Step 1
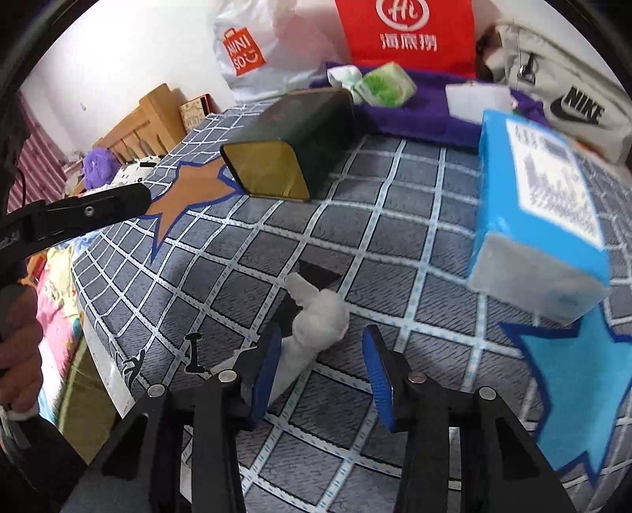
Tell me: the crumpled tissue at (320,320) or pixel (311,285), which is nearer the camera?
crumpled tissue at (320,320)

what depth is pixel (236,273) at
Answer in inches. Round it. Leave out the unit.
7

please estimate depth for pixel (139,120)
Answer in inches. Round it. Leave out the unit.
27

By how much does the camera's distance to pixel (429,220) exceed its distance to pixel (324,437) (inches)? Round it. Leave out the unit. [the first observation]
2

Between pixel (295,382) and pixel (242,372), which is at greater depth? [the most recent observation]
pixel (295,382)

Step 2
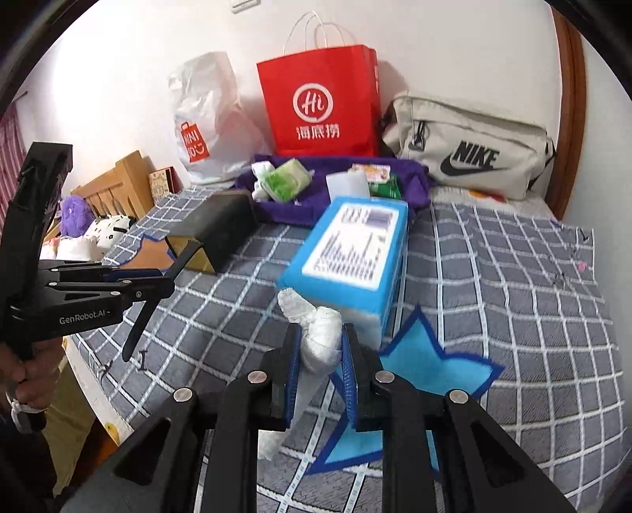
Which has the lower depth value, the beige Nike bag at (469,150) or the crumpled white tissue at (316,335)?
crumpled white tissue

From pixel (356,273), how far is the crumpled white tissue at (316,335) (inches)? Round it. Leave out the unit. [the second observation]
4

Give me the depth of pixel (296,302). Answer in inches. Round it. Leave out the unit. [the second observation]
5

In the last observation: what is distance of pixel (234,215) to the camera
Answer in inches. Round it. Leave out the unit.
12

